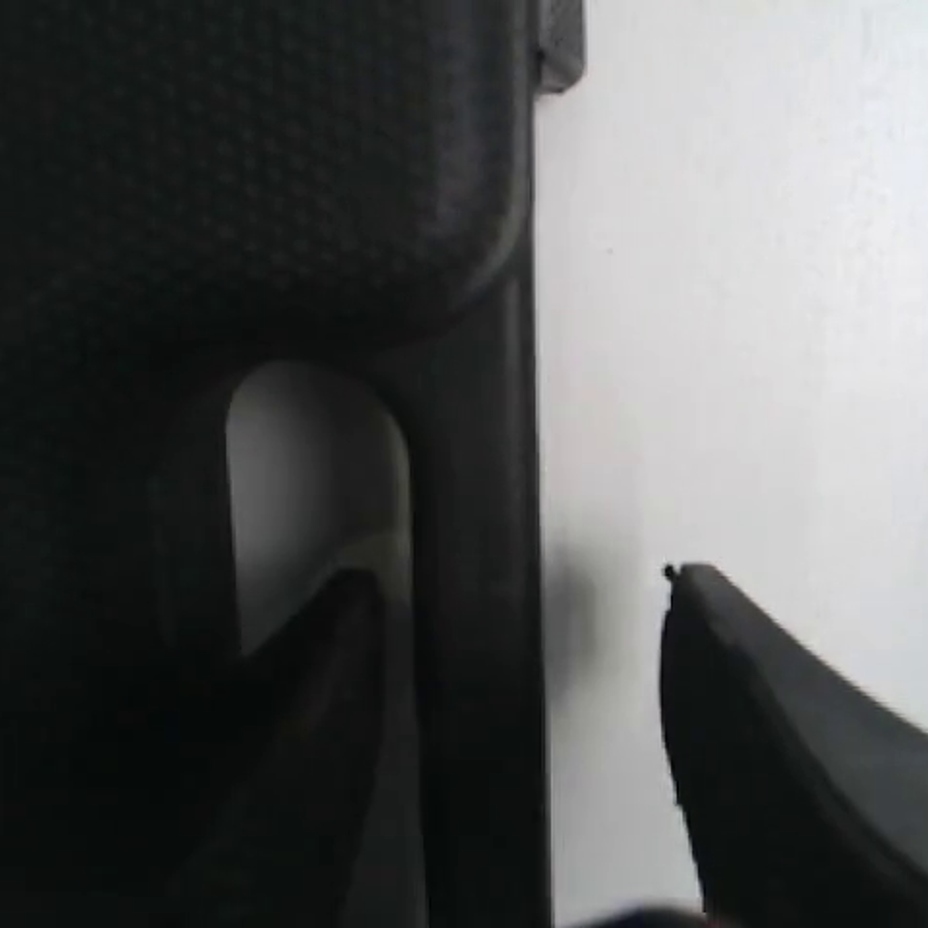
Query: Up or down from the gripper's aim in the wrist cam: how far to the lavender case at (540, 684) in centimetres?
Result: Not in the image
Query: Find the textured case. Give the pixel, then the depth in centimetres.
Result: (190, 194), 7.9 cm
